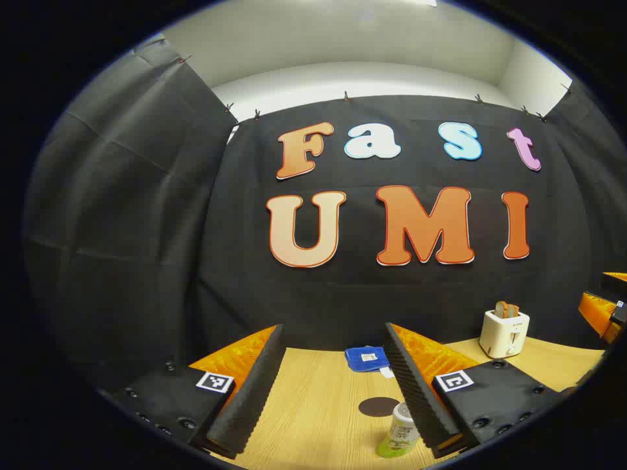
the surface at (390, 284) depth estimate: 0.632 meters
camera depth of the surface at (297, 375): 0.491 meters
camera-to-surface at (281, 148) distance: 0.971 meters
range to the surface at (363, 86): 1.037 meters
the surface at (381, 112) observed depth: 0.880 meters
